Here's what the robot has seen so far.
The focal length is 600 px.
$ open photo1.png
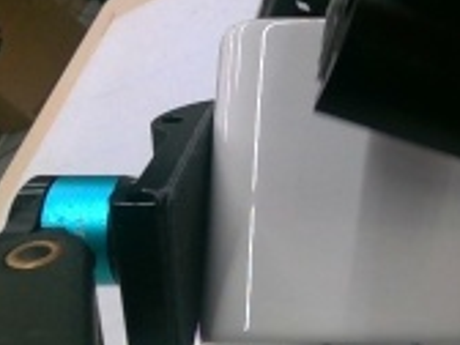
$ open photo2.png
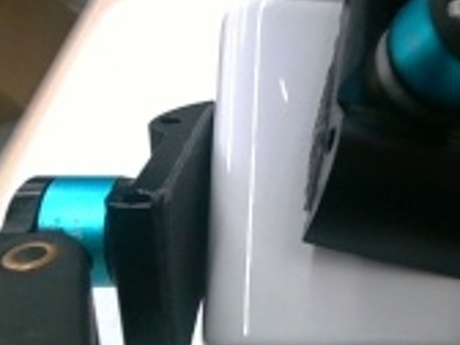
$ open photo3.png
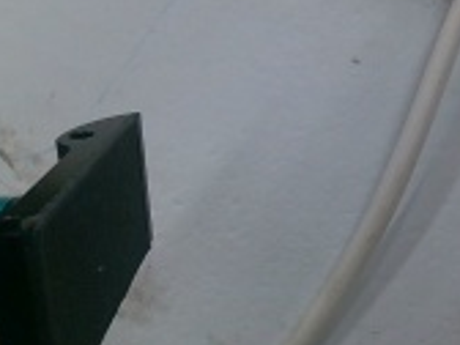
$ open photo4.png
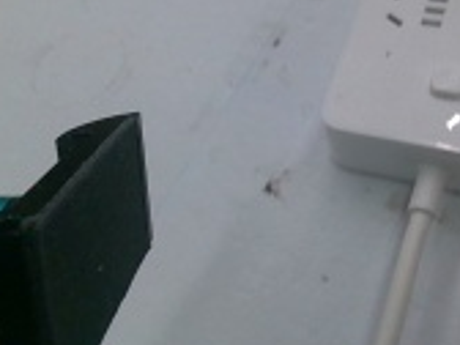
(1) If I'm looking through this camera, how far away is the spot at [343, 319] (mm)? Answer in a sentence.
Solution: The spot at [343, 319] has a depth from the camera of 204 mm.
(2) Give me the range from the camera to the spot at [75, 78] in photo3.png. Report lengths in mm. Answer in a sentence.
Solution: The spot at [75, 78] in photo3.png lies at roughly 226 mm from the camera.
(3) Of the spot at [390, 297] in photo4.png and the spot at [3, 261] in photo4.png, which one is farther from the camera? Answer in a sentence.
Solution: Comparing the spot at [3, 261] in photo4.png with the spot at [390, 297] in photo4.png, the object at greater depth is the spot at [390, 297] in photo4.png.
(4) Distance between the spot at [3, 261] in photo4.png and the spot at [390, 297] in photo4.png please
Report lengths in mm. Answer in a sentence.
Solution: The distance of the spot at [3, 261] in photo4.png from the spot at [390, 297] in photo4.png is about 143 mm.
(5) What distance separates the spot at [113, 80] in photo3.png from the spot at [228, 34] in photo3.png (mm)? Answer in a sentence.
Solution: distance from the spot at [113, 80] in photo3.png to the spot at [228, 34] in photo3.png is roughly 45 mm
